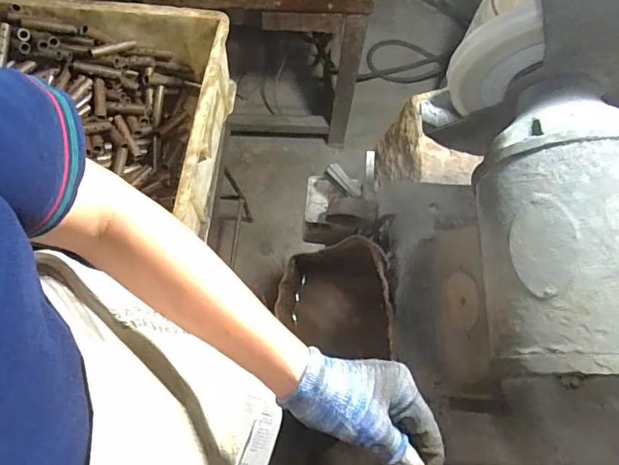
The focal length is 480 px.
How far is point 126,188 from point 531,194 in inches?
12.53

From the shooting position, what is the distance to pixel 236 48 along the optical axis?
5.636 feet

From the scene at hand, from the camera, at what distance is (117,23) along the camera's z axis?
0.69m

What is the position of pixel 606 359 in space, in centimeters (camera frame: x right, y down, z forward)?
(18.8, 7.9, 33.8)

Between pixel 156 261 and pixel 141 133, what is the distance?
445 millimetres

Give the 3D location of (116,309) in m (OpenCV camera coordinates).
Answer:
(-0.188, 0.074, 0.456)

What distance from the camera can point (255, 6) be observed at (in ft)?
3.30

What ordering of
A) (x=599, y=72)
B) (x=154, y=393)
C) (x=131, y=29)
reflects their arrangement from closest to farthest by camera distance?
1. (x=154, y=393)
2. (x=599, y=72)
3. (x=131, y=29)

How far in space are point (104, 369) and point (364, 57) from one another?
1607mm

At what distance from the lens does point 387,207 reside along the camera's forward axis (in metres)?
0.68

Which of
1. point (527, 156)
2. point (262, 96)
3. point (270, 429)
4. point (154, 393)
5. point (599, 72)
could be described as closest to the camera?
point (154, 393)

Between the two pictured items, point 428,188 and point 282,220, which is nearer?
point 428,188

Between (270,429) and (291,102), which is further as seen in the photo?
(291,102)

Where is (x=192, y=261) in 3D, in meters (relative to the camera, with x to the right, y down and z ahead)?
(-0.091, 0.022, 0.365)

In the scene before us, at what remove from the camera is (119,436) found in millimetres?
308

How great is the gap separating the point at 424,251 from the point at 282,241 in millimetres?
872

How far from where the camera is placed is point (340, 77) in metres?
1.28

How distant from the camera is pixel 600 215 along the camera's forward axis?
1.201ft

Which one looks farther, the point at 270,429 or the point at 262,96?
the point at 262,96

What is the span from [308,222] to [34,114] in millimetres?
510

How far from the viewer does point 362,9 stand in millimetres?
1034

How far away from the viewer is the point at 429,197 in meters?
0.66

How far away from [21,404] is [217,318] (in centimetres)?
15.4
